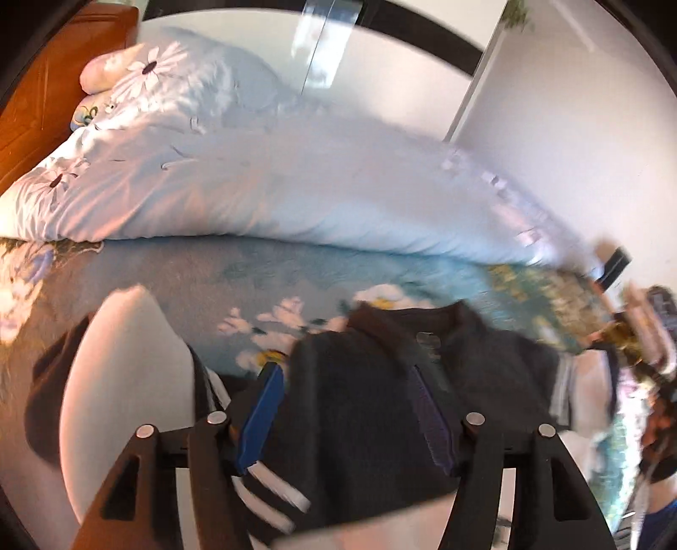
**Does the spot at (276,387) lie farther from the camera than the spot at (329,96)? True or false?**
false

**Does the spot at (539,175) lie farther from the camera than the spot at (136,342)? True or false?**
true

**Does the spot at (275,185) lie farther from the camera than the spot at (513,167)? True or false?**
false

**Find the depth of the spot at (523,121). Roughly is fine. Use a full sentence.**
The spot at (523,121) sits 1.69 meters from the camera.

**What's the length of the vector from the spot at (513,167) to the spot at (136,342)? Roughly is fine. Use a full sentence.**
The distance separating the spot at (513,167) and the spot at (136,342) is roughly 2.91 meters.

